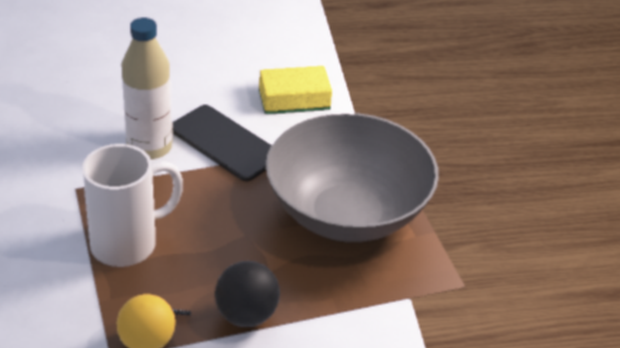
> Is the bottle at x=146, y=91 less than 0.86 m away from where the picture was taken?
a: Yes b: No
b: No
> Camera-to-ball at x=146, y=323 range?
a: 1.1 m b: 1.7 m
a: 1.1 m
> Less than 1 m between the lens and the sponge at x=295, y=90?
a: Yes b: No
b: No
